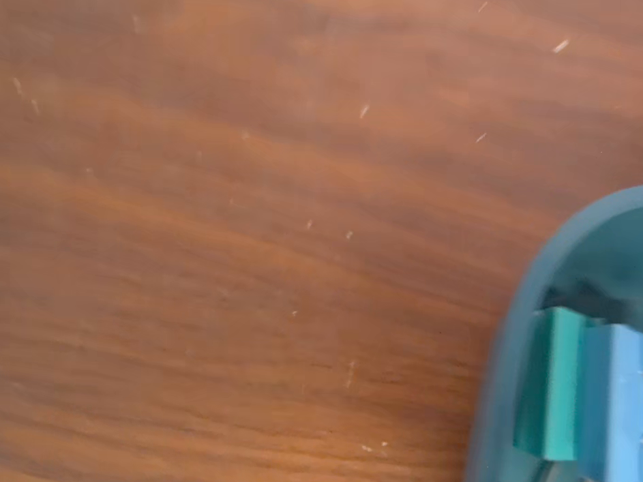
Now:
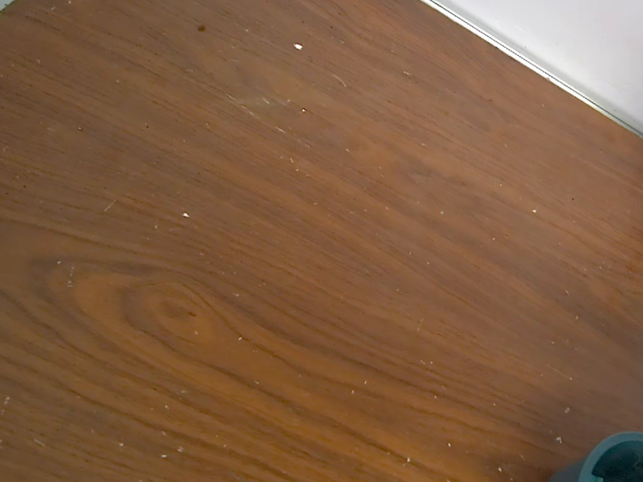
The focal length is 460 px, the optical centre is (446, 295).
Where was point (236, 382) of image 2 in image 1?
out of view
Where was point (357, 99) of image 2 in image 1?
out of view
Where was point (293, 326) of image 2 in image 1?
[95, 447]
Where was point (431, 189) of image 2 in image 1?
[335, 61]
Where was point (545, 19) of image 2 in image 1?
out of view
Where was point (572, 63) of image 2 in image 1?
out of view
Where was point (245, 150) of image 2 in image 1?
out of view
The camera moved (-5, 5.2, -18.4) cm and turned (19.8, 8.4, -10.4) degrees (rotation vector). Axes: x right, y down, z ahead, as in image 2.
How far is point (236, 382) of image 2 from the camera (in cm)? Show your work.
Same point in image 1: out of view, so can't triangulate
Estimated depth ≈ 27.4 cm
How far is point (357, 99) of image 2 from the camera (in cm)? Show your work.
Same point in image 1: out of view, so can't triangulate
Estimated depth ≈ 38.9 cm
